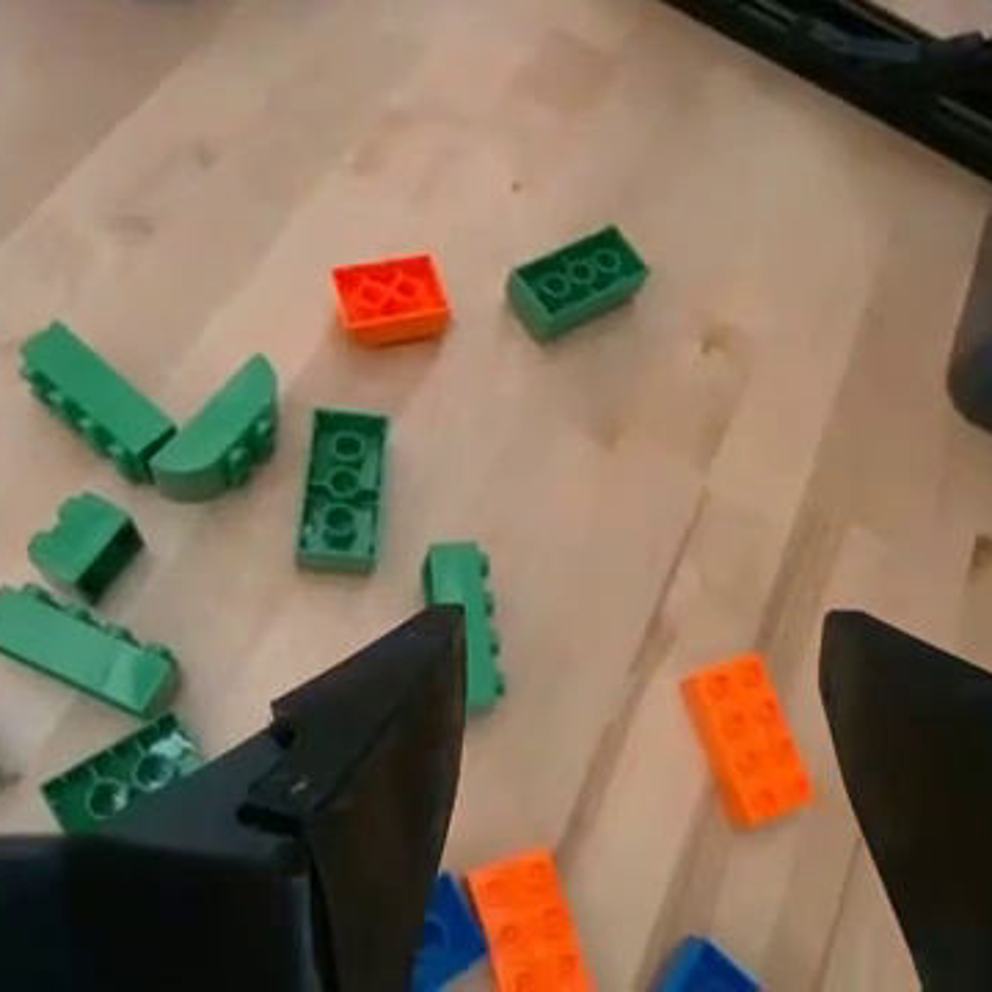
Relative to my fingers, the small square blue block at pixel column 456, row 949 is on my left.
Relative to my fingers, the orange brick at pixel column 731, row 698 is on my right.
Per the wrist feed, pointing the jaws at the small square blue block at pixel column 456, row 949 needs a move down.
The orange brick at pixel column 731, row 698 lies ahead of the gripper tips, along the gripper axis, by 226 mm.
